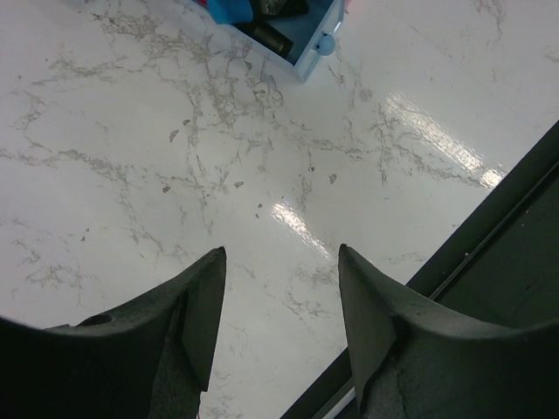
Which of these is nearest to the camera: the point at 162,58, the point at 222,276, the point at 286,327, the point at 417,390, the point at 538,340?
the point at 538,340

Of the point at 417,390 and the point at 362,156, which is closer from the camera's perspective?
the point at 417,390

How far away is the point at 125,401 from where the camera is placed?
61 millimetres

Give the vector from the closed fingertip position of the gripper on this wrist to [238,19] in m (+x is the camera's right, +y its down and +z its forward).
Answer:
(-0.038, -0.184, 0.145)

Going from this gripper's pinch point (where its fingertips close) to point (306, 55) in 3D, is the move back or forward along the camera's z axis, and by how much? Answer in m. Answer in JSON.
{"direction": "forward", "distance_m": 0.137}

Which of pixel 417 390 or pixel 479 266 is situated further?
pixel 479 266

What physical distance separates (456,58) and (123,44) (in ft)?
1.158

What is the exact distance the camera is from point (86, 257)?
1.368 ft

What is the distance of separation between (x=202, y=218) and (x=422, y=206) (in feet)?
0.805

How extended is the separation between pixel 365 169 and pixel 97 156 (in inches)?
12.07

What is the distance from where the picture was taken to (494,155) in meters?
0.354

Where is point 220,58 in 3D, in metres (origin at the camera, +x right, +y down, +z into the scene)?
(-0.069, -0.163, 0.365)

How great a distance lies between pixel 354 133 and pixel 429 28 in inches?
4.98

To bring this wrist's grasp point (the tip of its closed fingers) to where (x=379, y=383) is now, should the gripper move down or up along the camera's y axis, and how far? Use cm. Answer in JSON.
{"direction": "down", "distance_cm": 2.5}

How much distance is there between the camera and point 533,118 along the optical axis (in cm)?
34.4

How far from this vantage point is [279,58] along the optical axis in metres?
0.345

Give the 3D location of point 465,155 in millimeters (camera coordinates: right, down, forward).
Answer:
(190, -58, 356)

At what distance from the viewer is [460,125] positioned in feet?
1.156

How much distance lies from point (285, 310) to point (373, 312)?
12.81 inches

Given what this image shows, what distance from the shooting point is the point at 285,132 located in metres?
0.371

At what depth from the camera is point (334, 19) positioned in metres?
0.313

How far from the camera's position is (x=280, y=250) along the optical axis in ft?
1.286

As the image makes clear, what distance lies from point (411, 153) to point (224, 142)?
0.203 metres

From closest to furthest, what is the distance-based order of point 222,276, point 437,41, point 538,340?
point 538,340 < point 222,276 < point 437,41

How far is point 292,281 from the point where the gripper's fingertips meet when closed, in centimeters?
25.5

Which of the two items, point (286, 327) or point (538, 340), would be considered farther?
point (286, 327)

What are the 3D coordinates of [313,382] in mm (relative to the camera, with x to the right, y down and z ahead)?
(35, 209, 414)
